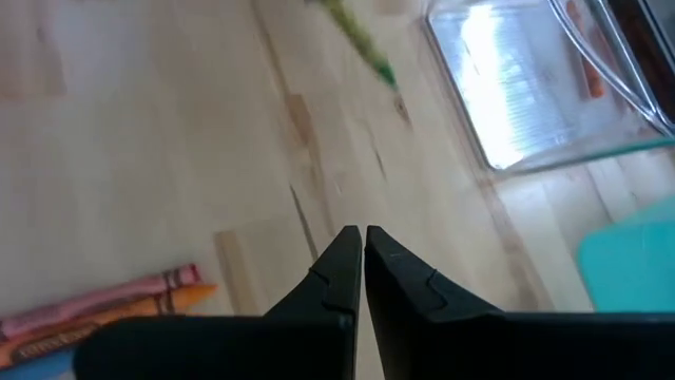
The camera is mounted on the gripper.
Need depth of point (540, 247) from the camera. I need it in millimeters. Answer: 226 millimeters
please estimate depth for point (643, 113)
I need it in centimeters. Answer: 30.3 centimeters
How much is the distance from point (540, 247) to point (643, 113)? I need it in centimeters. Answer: 19.1 centimeters
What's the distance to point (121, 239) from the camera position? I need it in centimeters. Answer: 14.9 centimeters
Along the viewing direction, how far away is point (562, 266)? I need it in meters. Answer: 0.229 meters
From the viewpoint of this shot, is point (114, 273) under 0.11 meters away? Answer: no
